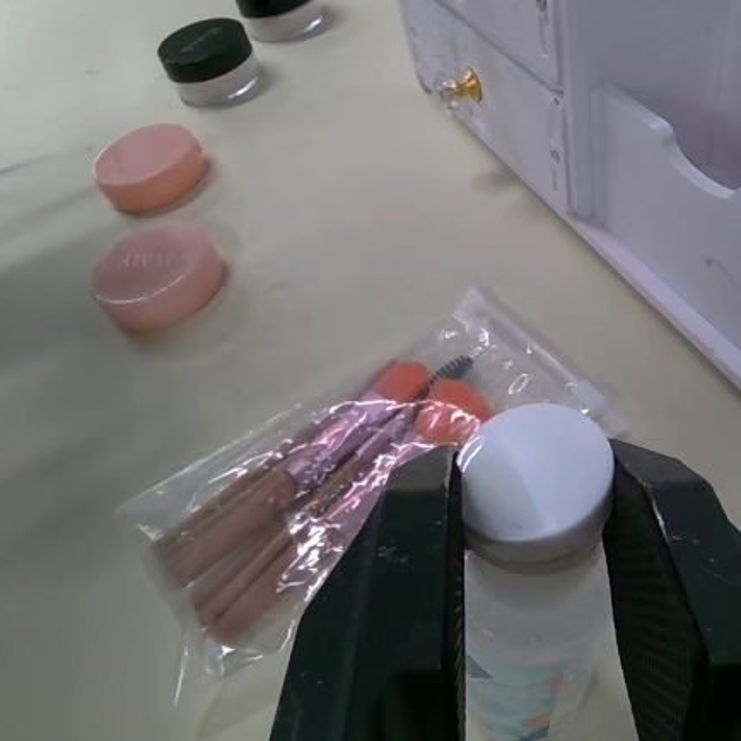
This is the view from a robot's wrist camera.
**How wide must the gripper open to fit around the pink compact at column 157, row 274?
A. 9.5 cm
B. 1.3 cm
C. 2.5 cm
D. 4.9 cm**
D.

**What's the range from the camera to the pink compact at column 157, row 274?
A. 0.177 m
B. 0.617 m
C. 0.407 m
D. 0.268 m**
D.

